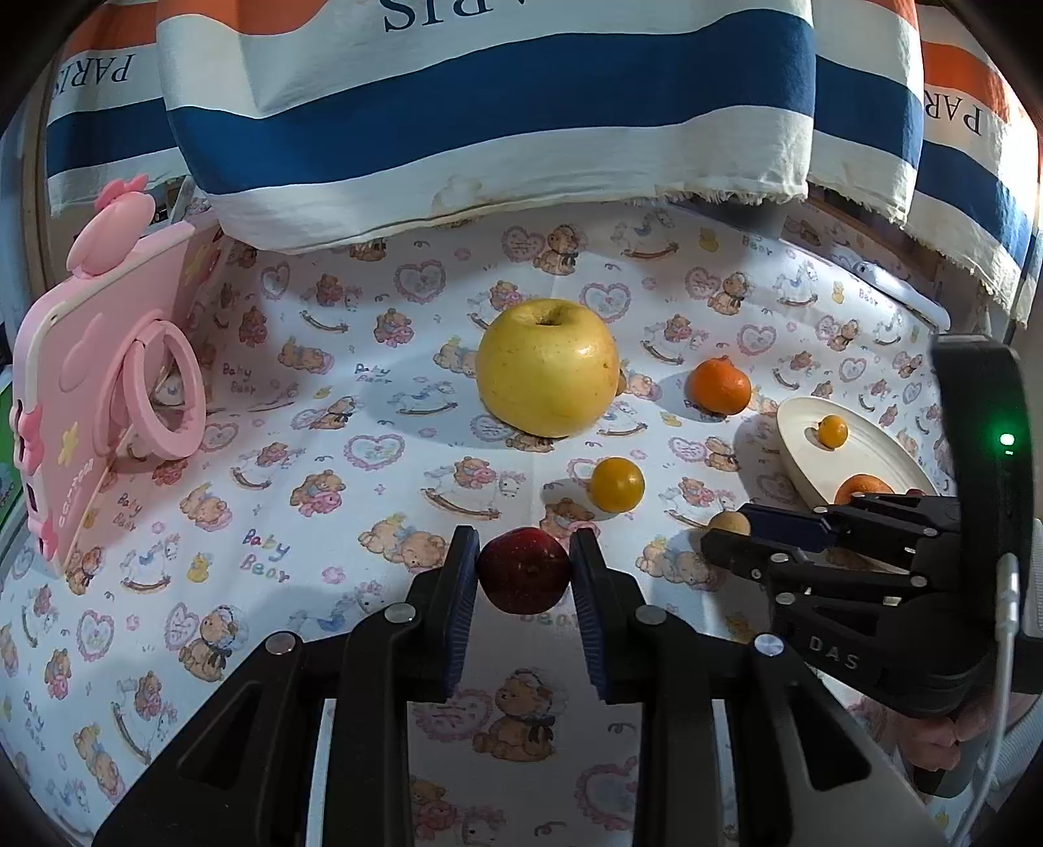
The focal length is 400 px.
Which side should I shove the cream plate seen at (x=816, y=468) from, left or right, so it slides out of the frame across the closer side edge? Left
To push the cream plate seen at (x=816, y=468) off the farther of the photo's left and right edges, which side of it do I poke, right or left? Right
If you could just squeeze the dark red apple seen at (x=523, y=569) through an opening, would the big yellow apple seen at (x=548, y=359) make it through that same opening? No
